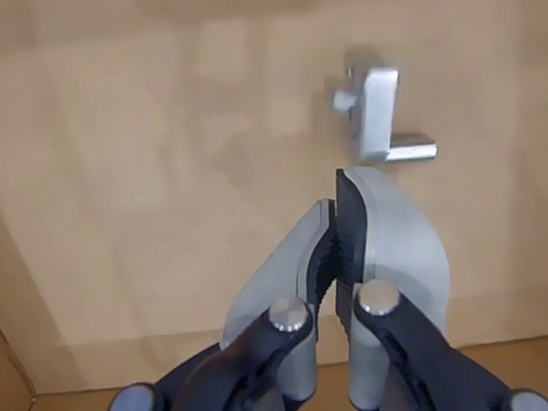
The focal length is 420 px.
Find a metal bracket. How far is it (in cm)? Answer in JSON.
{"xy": [374, 80], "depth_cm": 13.4}
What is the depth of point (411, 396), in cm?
7.8
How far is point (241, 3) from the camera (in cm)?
14.9
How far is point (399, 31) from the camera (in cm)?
15.6
